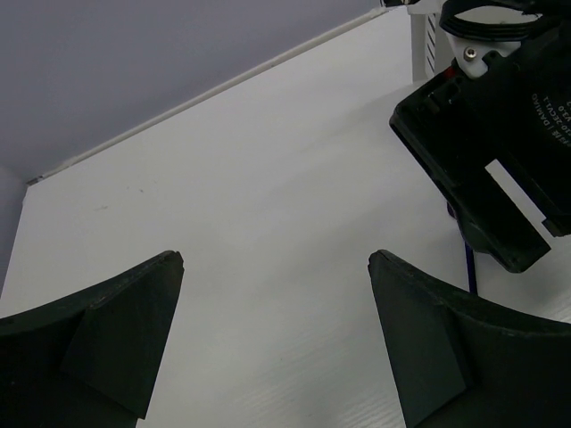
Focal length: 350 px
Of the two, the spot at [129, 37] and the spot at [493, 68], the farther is the spot at [129, 37].
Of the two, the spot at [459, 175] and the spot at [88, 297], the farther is the spot at [459, 175].
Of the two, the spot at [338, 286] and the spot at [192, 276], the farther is the spot at [192, 276].
